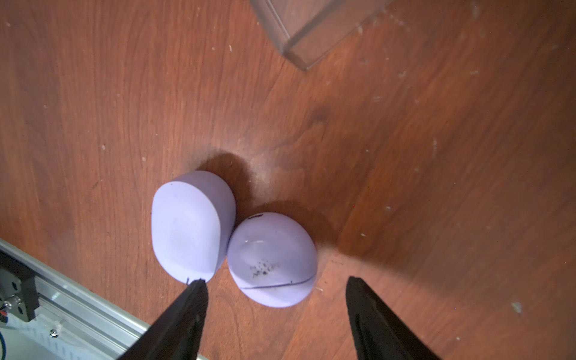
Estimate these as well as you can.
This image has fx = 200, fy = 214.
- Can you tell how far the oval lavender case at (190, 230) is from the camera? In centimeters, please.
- 9.8 centimetres.
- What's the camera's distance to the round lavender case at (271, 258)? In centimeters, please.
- The round lavender case at (271, 258) sits about 9.5 centimetres away.
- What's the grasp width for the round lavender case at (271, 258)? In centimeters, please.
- Maybe 4.6 centimetres.
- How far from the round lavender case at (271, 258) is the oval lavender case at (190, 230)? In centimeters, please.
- They're about 4.1 centimetres apart.
